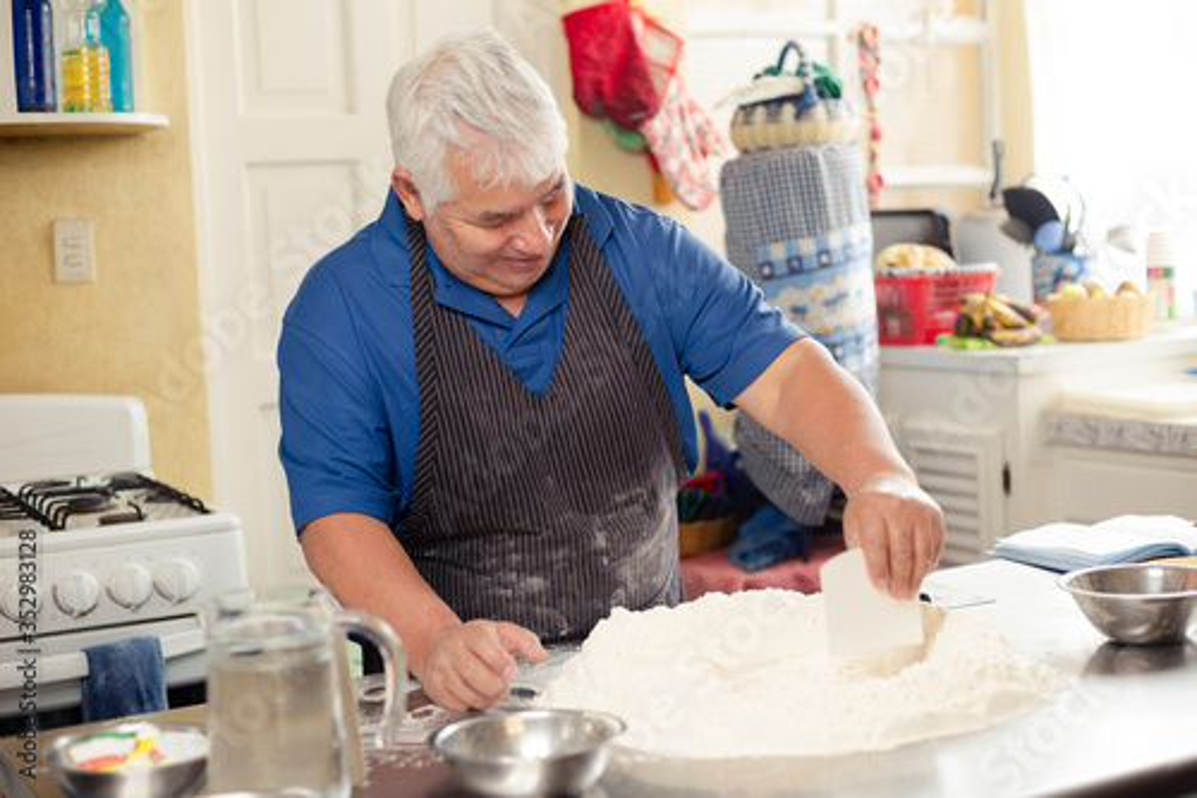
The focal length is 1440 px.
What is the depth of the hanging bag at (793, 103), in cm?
357.2
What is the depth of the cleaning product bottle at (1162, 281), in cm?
402.7
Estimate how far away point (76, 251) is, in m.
3.180
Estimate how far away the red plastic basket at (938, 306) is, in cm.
387.5
